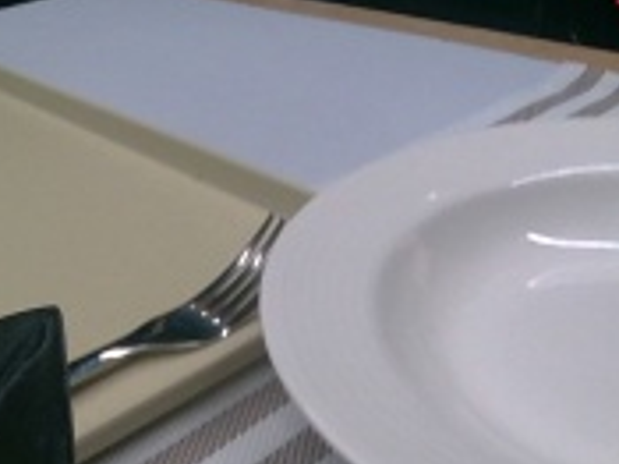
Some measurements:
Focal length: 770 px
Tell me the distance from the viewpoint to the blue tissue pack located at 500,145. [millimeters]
can't see any blue tissue pack
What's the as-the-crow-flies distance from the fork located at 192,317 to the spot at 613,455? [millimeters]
130 millimeters
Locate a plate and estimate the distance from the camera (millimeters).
557,324, 229 millimeters
